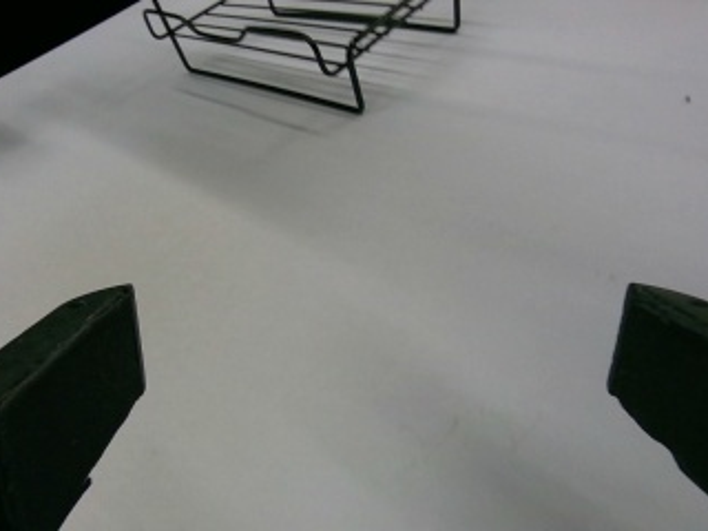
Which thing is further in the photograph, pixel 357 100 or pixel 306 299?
pixel 357 100

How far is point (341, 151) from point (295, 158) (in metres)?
0.028

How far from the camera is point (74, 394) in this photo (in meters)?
0.067

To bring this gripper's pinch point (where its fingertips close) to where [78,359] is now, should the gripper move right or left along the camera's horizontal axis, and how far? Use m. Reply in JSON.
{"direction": "left", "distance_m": 0.044}

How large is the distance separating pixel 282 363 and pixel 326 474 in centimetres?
4.7

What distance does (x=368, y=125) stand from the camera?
0.938 feet

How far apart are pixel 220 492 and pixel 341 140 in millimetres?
197

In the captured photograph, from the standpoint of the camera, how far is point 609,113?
24.5 cm

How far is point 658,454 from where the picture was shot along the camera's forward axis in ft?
0.456

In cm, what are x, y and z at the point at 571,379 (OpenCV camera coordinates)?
(7.0, 3.7, 15.9)

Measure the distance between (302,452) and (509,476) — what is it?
2.58 inches

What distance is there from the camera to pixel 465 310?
7.26 inches

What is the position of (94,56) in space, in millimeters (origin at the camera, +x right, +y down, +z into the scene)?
(-274, -221, 491)

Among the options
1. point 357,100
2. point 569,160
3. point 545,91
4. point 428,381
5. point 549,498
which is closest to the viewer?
point 549,498

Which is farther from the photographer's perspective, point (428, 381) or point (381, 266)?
point (381, 266)

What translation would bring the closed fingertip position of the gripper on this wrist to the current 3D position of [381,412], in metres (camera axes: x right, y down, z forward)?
(0.006, 0.044, 0.052)

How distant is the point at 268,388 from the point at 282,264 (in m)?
0.064

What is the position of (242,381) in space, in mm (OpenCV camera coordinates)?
(-43, 45, 184)

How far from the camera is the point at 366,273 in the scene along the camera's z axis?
208 millimetres

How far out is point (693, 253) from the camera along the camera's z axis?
0.181 m

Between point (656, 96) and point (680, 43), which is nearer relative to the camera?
point (656, 96)

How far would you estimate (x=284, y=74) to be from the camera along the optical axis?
357mm

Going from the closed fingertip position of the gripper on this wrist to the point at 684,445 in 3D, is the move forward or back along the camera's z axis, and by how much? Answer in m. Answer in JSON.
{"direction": "back", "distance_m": 0.036}

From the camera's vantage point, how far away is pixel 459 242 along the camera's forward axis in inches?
8.21

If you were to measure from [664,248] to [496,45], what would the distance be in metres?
0.192

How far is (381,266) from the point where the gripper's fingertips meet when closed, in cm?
9.7

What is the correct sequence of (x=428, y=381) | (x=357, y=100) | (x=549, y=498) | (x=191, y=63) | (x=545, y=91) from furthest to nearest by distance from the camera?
(x=191, y=63)
(x=357, y=100)
(x=545, y=91)
(x=428, y=381)
(x=549, y=498)
